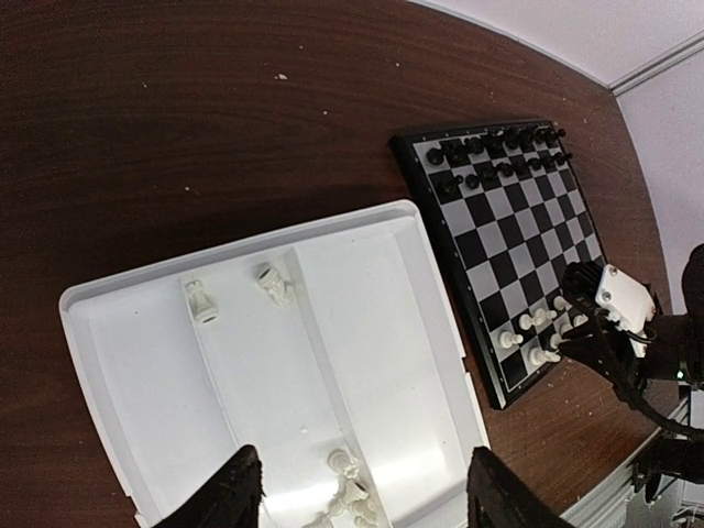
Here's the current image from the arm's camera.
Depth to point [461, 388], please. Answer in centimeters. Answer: It's roughly 29.1cm from the lens.
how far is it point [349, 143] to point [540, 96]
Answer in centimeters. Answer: approx 36.4cm
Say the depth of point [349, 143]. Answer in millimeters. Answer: Maybe 325mm.
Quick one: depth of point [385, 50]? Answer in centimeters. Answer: Approximately 36.7cm.
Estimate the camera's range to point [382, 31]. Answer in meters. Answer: It's about 0.372m away.
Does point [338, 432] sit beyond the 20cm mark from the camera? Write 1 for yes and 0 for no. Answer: 1
